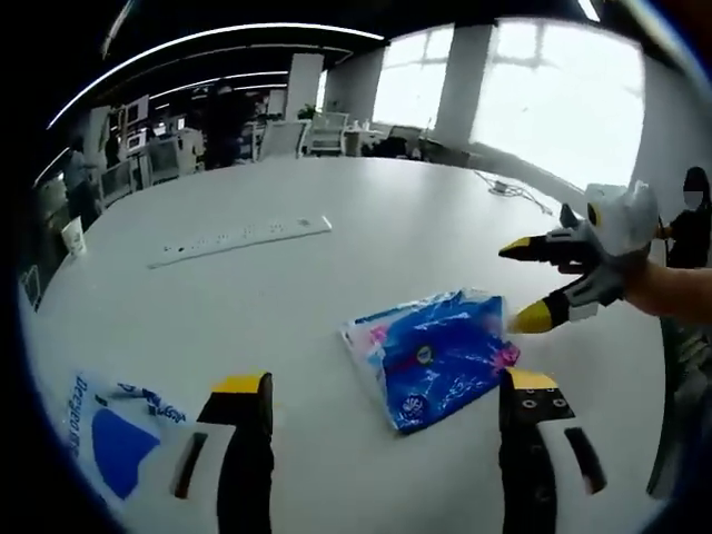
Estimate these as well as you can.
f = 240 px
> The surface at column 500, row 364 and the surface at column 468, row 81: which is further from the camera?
The surface at column 468, row 81 is the more distant one.
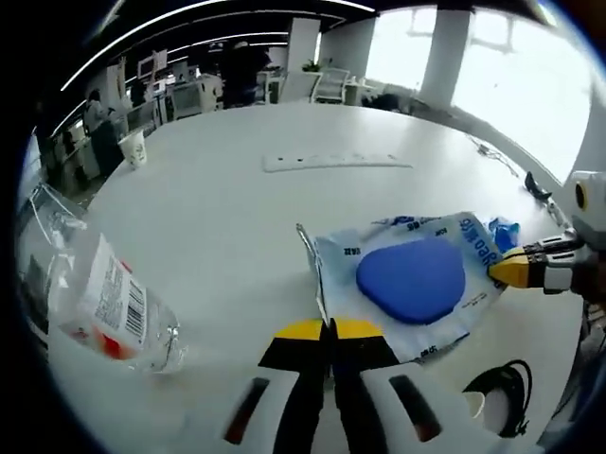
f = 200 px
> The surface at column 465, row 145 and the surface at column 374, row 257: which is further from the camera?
The surface at column 465, row 145 is the more distant one.
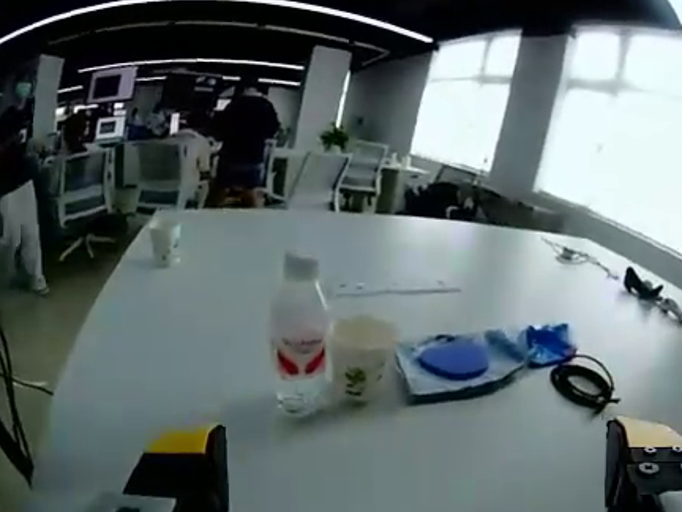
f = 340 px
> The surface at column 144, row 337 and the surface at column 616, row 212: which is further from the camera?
The surface at column 616, row 212 is the more distant one.
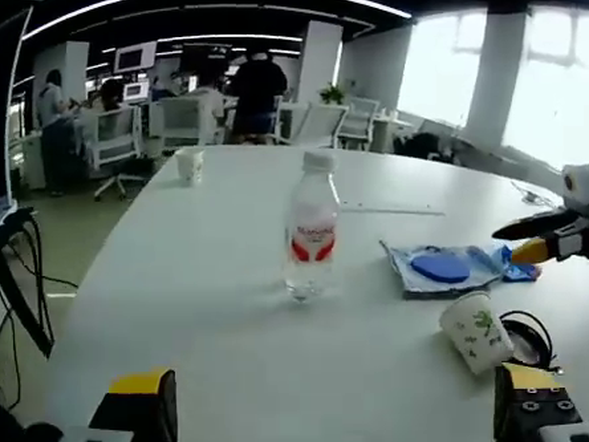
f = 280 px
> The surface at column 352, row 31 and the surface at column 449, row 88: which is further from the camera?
The surface at column 352, row 31 is the more distant one.
